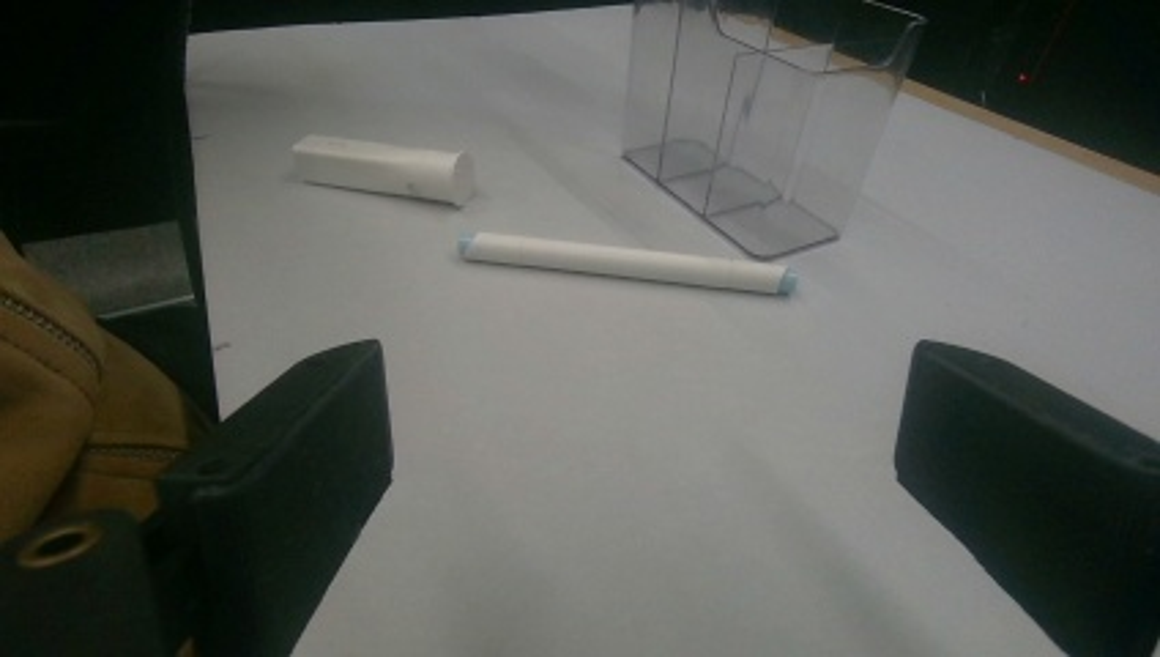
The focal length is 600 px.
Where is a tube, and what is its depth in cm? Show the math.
Position in the image: (384, 168)
Opposite edges: (293, 153), (474, 181)
Size in pixels = √((474 - 293)² + (181 - 153)²) = 183 px
Physical size ≈ 9.2 cm
Distance = focal length · physical size / size in pixels = 600 · 9.2 / 183 = 30.2 cm
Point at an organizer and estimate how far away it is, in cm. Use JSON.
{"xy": [767, 124], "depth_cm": 24.4}
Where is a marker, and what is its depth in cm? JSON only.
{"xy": [627, 261], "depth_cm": 25.4}
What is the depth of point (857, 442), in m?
0.199
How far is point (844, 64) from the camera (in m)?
0.269
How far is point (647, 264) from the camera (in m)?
0.254
